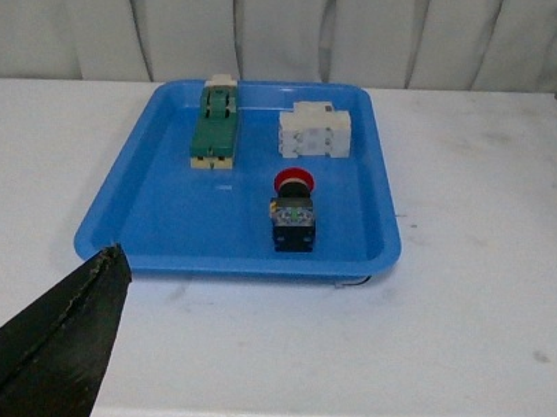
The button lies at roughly forty-seven centimetres from the camera.
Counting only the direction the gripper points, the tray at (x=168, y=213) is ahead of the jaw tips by thirty-three centimetres.
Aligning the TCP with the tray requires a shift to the left.
